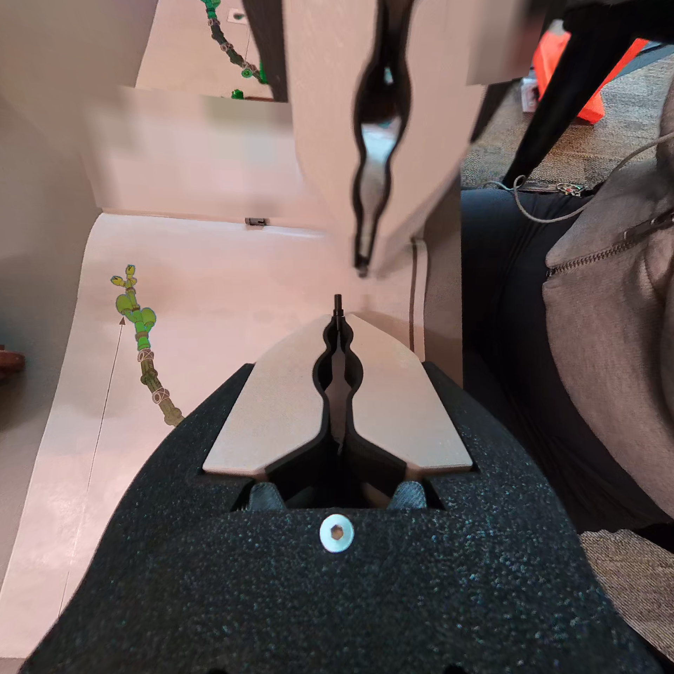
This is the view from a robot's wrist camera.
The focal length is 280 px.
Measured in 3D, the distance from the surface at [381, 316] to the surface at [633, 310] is 154mm.
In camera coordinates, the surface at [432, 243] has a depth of 161mm.
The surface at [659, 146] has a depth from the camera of 174mm.
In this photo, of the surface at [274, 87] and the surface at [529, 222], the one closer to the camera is the surface at [274, 87].
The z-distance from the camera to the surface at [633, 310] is 169mm.
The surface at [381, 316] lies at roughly 150mm from the camera.
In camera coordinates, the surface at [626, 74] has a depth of 1125mm.
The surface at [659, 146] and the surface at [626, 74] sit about 1634mm from each other.
